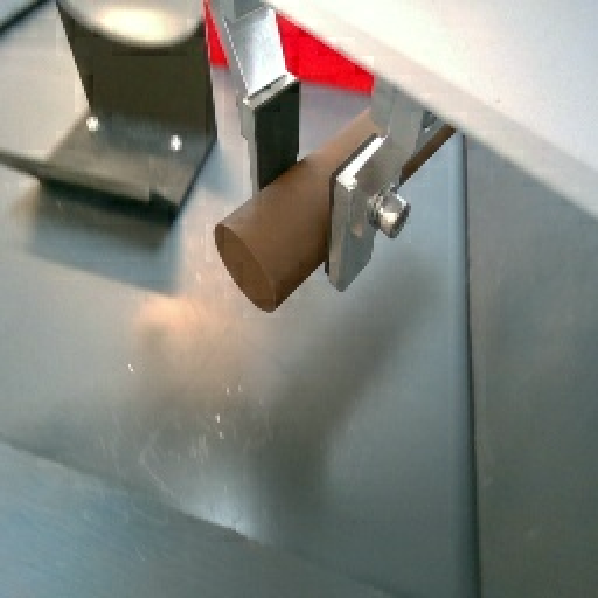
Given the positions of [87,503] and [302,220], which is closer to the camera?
[302,220]

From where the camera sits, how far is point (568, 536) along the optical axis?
13.8 centimetres

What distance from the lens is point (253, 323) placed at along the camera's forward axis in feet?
0.741

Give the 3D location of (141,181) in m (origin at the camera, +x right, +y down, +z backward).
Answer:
(-0.115, -0.068, -0.277)

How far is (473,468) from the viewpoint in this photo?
18.6 cm

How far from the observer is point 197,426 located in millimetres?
194

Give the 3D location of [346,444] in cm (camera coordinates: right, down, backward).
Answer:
(2.9, 5.8, -19.1)

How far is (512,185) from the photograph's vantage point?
0.246 m

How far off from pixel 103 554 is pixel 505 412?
0.603 ft

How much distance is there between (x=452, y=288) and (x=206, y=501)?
0.592ft

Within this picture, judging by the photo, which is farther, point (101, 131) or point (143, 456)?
point (101, 131)

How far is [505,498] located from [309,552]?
9.0 centimetres

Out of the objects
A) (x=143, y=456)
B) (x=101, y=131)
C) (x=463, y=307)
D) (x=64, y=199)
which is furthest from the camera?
(x=101, y=131)

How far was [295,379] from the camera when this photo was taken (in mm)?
208

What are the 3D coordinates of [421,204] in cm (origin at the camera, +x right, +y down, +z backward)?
(10.0, -5.5, -28.1)

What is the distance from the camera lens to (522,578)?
0.469ft

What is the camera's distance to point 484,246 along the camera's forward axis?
9.45 inches

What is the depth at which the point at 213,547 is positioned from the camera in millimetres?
150

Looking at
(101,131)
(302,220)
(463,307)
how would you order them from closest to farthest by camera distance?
(302,220)
(463,307)
(101,131)

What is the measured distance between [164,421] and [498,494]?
0.166 metres

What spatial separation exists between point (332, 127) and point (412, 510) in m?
0.247

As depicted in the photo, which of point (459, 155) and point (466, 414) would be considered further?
point (459, 155)

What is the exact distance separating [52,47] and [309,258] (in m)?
0.420
